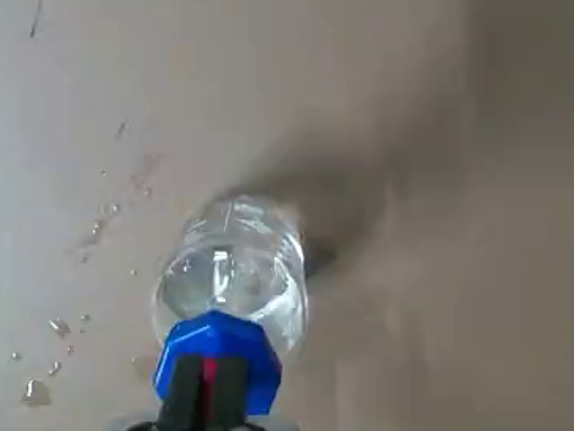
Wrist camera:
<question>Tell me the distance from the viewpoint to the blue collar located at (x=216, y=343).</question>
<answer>0.167 m</answer>
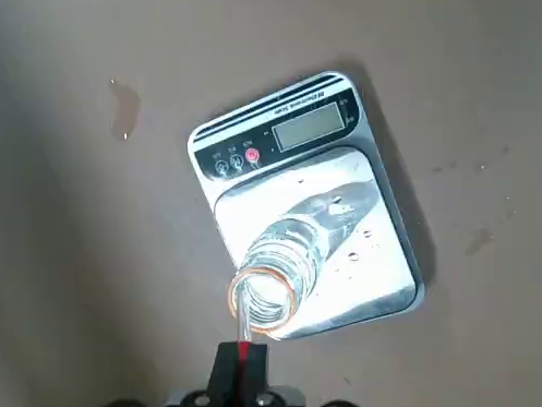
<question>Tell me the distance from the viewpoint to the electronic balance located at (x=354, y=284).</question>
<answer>0.342 m</answer>
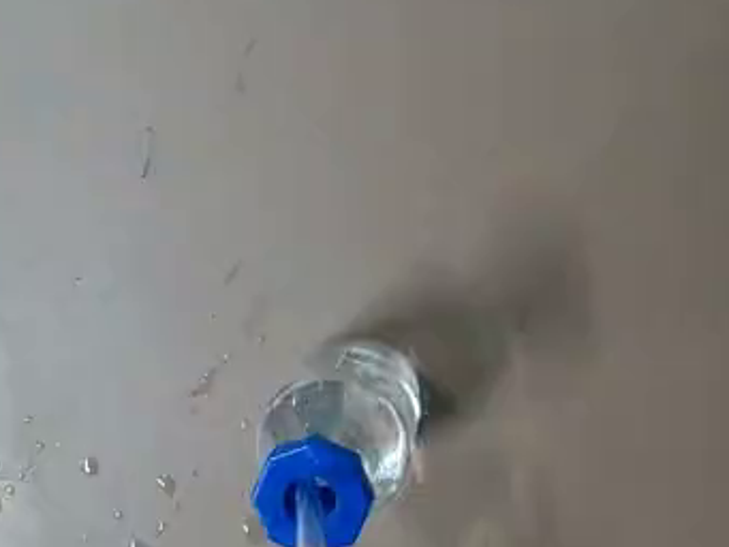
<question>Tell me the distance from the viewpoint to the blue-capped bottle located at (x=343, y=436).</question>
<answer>0.258 m</answer>
